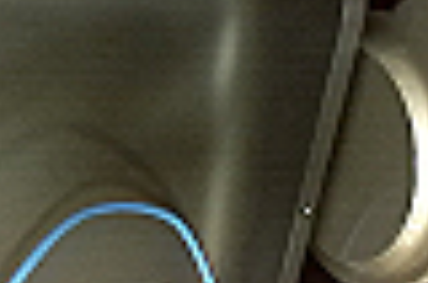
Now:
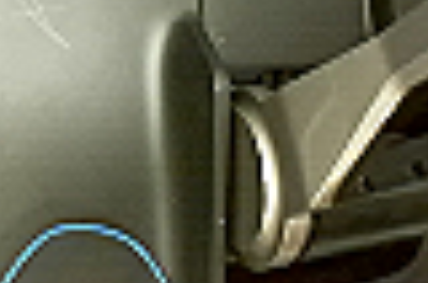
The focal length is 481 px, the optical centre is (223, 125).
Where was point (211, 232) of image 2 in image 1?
[292, 220]
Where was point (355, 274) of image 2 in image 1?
out of view
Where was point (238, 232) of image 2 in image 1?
[331, 229]
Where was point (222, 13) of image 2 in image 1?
out of view
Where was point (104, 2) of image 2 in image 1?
out of view
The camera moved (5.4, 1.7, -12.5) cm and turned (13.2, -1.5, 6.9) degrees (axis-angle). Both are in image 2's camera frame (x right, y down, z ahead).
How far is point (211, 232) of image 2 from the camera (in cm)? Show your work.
Match in image 1: (292, 220)
Lens distortion: small
Corrected for the turn = (292, 220) rotated by (-13.2, 1.5, -6.9) degrees = (329, 332)
Disparity in x = 329 - 211 = 118 px
Pixels from centre = 329 - 223 = 106 px
Depth = (focal length · move right - pixels from centre · move ahead) / disparity = (481 · 5.4 - 106 · (-12.5)) / 118 = (2597.4 - (-1325)) / 118 = 3922.4 / 118 = 33.2 cm
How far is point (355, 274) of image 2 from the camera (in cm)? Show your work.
Match in image 1: out of view, so can't triangulate
Depth by eye ≈ 40.5 cm
